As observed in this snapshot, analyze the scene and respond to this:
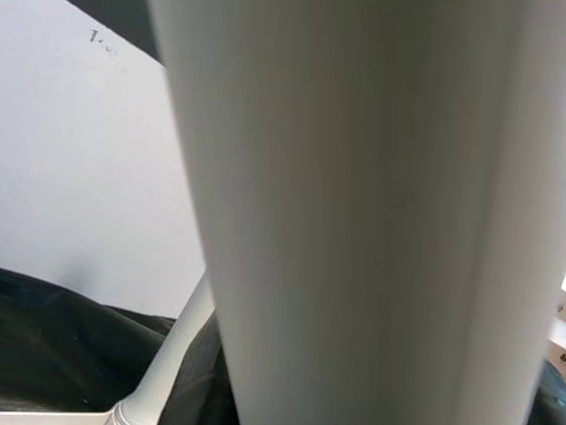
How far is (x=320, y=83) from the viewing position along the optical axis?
46mm

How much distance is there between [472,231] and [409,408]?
0.03 metres

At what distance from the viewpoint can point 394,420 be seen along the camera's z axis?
0.06m

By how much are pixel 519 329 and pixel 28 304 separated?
1.634ft

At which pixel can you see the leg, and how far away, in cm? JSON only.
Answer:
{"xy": [359, 209], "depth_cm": 5.0}

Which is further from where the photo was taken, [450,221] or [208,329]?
[208,329]

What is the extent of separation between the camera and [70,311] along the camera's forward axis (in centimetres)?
47.1

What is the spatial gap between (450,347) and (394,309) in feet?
0.04

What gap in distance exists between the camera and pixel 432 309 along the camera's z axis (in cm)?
5.6

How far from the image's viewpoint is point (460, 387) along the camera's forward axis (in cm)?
6.2

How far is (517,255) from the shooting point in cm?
5.5

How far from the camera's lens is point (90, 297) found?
0.50m

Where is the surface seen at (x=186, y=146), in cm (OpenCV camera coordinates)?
(-1.5, -1.0, 6.3)

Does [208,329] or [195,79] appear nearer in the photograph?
[195,79]

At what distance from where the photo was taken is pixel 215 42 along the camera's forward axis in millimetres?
51

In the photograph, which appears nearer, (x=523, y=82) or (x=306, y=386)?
(x=523, y=82)

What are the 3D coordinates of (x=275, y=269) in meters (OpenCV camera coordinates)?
(-0.001, 0.008, 0.059)
